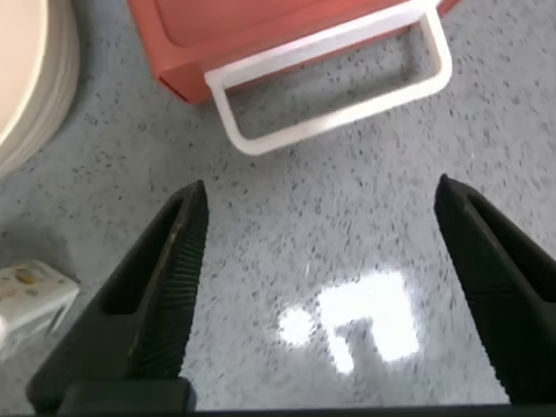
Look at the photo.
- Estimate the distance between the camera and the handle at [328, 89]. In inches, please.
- ~10.8 in
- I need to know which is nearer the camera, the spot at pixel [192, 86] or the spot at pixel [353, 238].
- the spot at pixel [192, 86]
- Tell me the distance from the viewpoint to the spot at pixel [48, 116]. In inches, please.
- ~8.4 in
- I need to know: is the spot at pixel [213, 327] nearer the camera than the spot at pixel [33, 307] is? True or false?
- false
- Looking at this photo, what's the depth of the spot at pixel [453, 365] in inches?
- ~11.2 in
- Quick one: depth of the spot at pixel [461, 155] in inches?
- ~10.9 in
